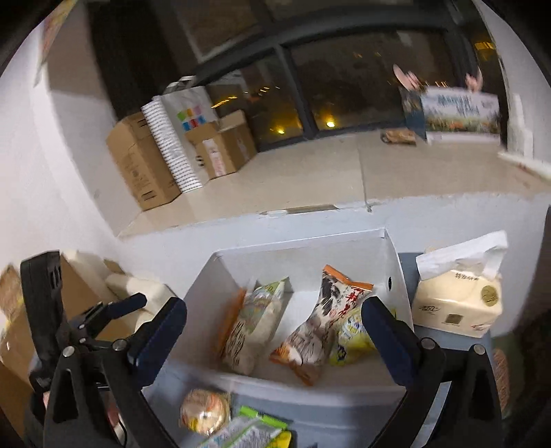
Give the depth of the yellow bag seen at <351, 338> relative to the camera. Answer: 0.225m
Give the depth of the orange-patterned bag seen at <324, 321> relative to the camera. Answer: 0.249m
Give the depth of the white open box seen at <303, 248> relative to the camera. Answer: 0.311m
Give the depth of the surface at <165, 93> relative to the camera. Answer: 0.593m
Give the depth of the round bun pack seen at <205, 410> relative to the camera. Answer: 0.220m
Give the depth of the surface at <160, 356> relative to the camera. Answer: 0.073m
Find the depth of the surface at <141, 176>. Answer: 0.700m
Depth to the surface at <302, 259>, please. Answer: 0.323m
